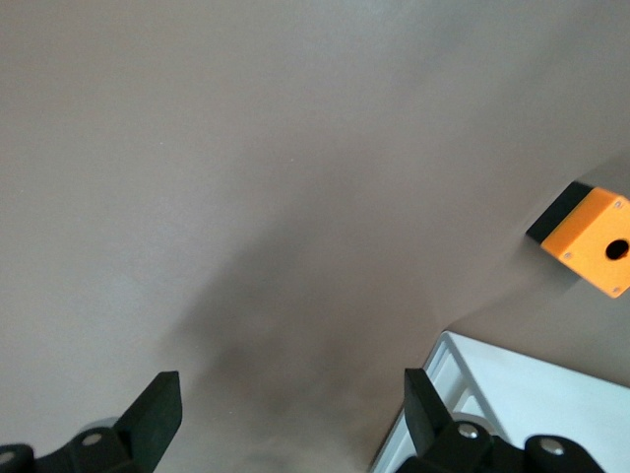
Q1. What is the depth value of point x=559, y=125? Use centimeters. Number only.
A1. 35.9

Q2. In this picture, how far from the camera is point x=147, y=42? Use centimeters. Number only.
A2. 33.9

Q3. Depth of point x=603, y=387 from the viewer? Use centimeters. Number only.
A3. 44.4

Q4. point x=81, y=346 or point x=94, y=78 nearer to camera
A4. point x=94, y=78

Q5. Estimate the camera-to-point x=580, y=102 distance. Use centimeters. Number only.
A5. 35.2

